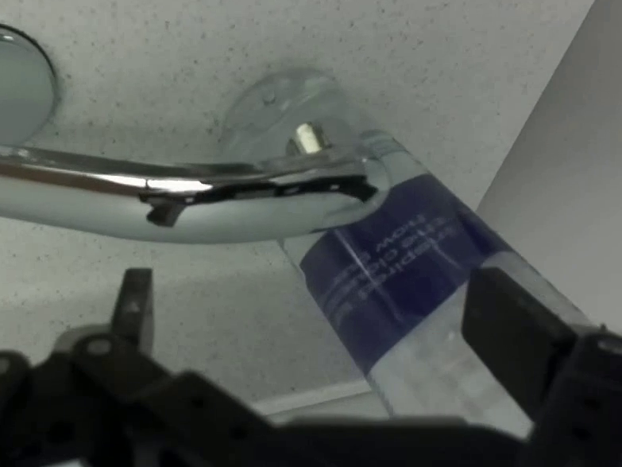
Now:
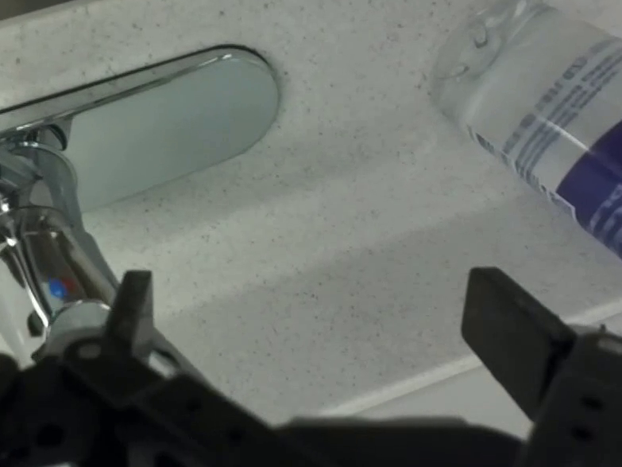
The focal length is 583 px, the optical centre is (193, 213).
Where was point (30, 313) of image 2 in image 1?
out of view
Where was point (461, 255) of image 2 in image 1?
[229, 313]
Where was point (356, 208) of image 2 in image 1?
[135, 242]
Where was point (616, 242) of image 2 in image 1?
[337, 319]
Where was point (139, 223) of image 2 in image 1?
out of view
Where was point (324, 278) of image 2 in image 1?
[88, 310]
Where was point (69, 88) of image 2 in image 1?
out of view
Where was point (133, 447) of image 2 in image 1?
on the gripper
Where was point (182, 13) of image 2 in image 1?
out of view
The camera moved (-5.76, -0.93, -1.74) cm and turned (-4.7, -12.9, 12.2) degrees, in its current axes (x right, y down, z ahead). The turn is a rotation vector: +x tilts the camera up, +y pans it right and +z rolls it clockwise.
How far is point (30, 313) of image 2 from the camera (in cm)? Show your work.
Same point in image 1: out of view, so can't triangulate
Estimated depth ≈ 19.7 cm
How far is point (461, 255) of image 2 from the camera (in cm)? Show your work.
Same point in image 1: (229, 313)
Lens distortion: small
Without the rotation = (229, 313) rotated by (4.7, 12.9, -12.2) degrees = (379, 243)
Disparity in x = 379 − 461 = -82 px
Pixels from centre = 379 − 193 = 186 px
Depth = (focal length × move right − pixels from centre × move ahead) ÷ disparity = (583 × (-5.76) − 186 × (-1.74)) ÷ (-82) = (-3358.08 − (-323.64)) ÷ (-82) = -3034.44 ÷ (-82) = 37.0 cm
